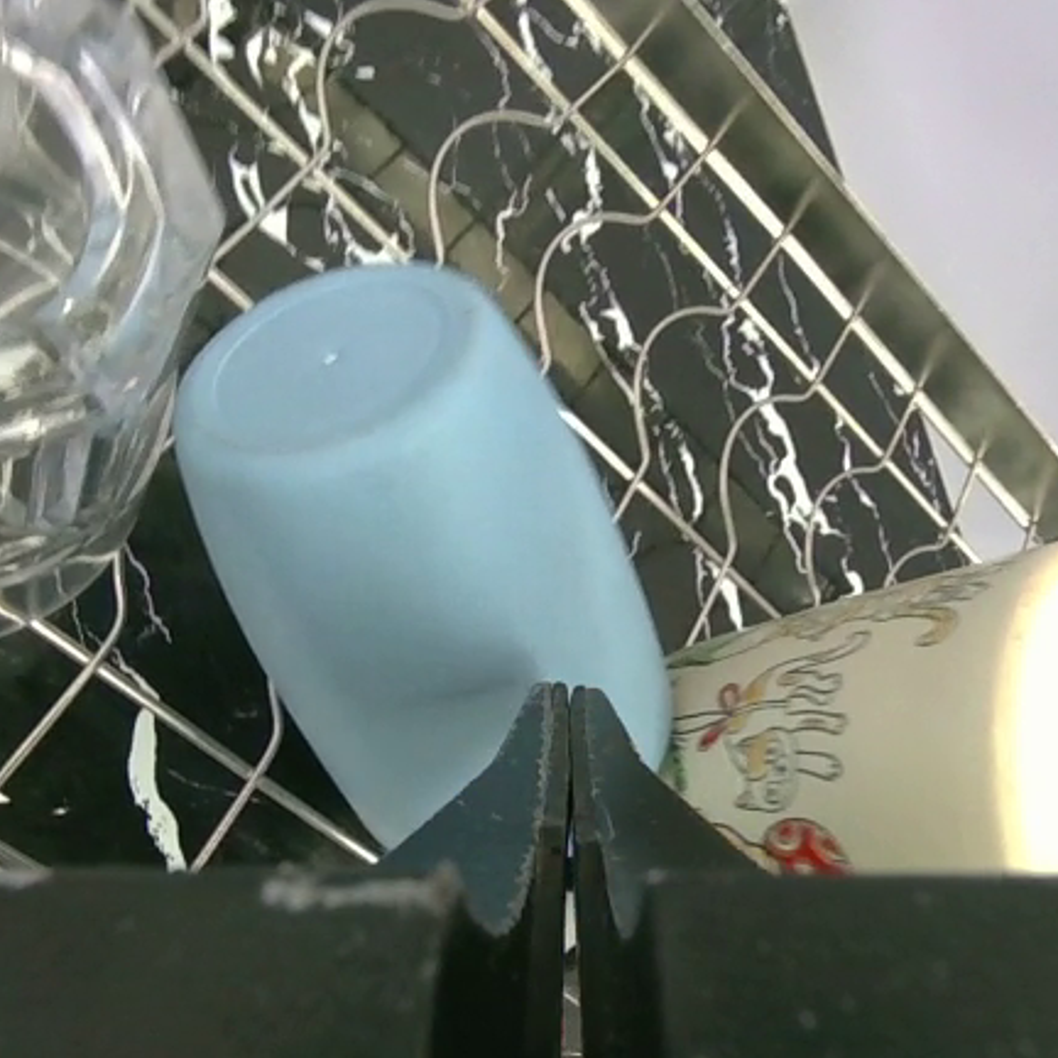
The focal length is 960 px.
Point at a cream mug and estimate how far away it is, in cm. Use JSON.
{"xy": [1042, 711], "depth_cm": 16.3}
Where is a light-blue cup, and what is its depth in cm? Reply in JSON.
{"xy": [415, 544], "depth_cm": 14.7}
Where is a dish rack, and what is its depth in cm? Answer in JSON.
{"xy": [797, 221], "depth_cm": 32.3}
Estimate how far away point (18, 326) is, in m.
0.103
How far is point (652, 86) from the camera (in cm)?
30.8
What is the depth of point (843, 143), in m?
0.483
